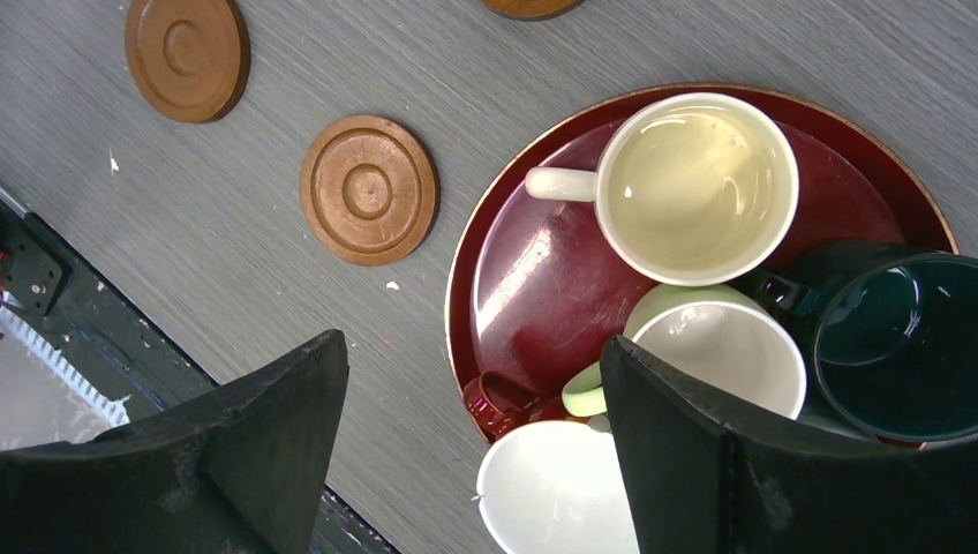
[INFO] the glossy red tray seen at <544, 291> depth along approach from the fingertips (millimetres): 141
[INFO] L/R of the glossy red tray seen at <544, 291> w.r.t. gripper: right
